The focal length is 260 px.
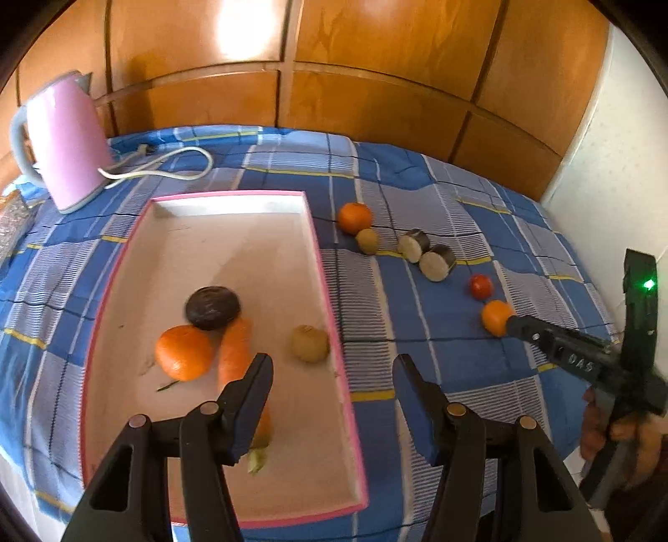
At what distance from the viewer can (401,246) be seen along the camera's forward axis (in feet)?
0.902

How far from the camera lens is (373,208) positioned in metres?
0.326

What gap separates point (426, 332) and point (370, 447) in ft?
0.373

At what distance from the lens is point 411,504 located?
4.96 inches

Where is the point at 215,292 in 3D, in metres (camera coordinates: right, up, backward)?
(-0.086, -0.002, -0.177)

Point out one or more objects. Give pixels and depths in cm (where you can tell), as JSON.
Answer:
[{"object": "kiwi", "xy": [310, 343], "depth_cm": 17.1}, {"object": "dark avocado", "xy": [213, 307], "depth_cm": 16.7}, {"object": "pink-rimmed tray", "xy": [322, 291], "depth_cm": 19.4}, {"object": "carrot", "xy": [235, 355], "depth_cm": 15.7}, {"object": "pink kettle", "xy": [69, 142]}]

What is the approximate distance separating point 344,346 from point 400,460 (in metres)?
0.099

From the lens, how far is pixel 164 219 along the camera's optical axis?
246 mm

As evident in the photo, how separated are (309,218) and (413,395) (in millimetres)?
199

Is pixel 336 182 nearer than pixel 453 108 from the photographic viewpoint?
Yes

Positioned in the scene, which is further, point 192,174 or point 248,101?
point 248,101

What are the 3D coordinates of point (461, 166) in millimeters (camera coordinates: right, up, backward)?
(310, 294, -503)

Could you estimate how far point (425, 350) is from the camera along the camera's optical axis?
206 mm

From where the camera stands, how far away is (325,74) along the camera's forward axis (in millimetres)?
339

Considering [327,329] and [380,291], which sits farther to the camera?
[380,291]

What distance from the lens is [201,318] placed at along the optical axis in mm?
162

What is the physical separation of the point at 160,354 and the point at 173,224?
0.576ft

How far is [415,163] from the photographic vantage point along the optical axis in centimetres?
41.9
